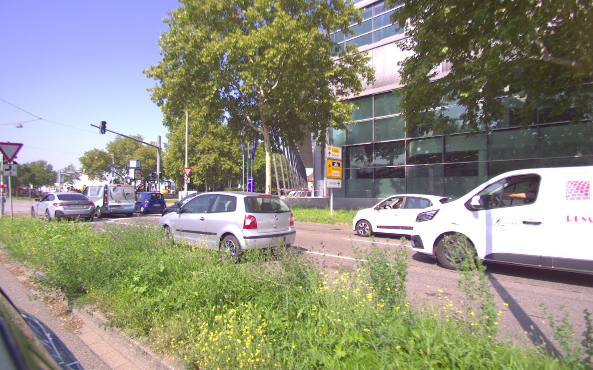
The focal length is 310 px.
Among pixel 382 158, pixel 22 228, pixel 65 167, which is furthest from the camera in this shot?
pixel 65 167

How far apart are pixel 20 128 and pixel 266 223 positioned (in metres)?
37.3

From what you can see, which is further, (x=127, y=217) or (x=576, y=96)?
(x=127, y=217)

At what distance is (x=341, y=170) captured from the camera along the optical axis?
17.4 m

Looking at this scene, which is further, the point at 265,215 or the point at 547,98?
the point at 547,98

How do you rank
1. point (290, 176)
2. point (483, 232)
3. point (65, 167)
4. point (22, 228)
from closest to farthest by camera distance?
point (483, 232) → point (22, 228) → point (290, 176) → point (65, 167)

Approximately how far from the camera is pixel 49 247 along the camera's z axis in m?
6.16

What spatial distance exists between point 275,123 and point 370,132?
12.1m

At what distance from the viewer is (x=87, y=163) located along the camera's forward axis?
254 feet

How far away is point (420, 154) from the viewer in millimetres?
29347

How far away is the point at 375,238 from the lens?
10.8 m

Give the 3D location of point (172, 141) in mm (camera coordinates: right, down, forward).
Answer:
(-17965, -6310, 46399)

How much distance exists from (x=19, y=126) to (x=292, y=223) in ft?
123

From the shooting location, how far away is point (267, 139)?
74.8 feet

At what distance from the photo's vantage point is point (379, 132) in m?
29.6

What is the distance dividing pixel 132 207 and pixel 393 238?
14.7 m

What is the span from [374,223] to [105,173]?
86.2 meters

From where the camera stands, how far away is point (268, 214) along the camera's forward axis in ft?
20.2

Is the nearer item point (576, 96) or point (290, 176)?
point (576, 96)

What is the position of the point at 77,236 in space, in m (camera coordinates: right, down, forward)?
(-4.59, 1.10, 6.60)

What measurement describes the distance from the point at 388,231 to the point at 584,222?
231 inches

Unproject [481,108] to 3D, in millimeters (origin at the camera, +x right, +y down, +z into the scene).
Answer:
(9633, -3757, 15653)

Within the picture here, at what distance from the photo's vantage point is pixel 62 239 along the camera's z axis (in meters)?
6.25
